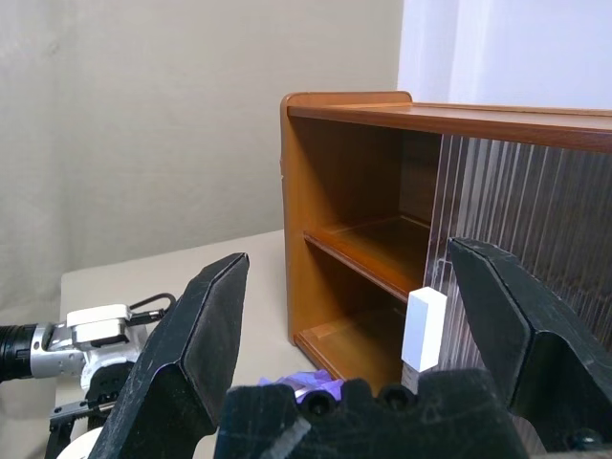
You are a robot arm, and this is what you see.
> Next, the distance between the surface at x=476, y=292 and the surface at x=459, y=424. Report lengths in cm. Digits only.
4.1
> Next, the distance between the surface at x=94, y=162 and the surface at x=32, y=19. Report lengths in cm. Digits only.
24.9
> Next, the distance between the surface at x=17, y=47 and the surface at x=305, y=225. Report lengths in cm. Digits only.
60.2
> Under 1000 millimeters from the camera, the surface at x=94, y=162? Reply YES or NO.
YES.
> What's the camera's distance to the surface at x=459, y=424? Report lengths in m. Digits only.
0.056
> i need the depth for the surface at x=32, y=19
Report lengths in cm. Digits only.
62.2
